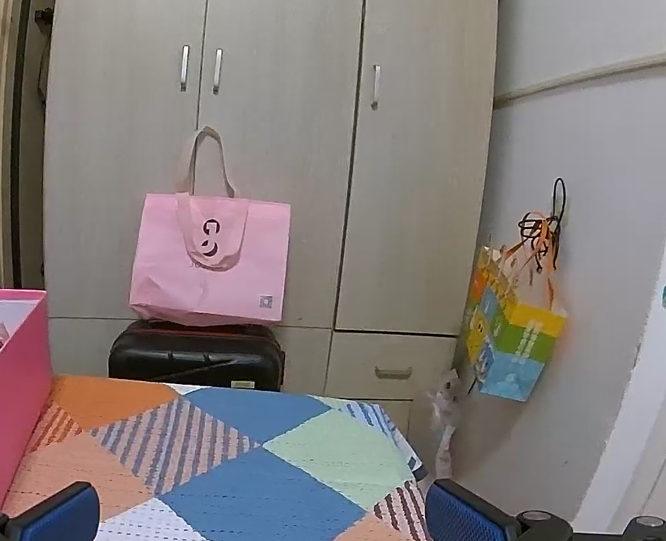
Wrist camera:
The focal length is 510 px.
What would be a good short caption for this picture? Bedroom corner with patchwork cover
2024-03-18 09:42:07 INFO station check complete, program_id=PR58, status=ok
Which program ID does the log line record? The log line records the program ID PR58.
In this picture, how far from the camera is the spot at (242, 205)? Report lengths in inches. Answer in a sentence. That's 42.3 in.
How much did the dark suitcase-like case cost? I can't tell what it cost, because a photo doesn't show that.
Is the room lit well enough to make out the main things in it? Yes, the light is soft and fairly even, so the main things are easy to make out.
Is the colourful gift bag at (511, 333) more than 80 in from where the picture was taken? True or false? false
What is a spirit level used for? A spirit level is used to check whether a surface is perfectly horizontal or vertical.
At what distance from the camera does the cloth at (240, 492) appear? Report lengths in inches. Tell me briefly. Somewhere near 14.7 in.
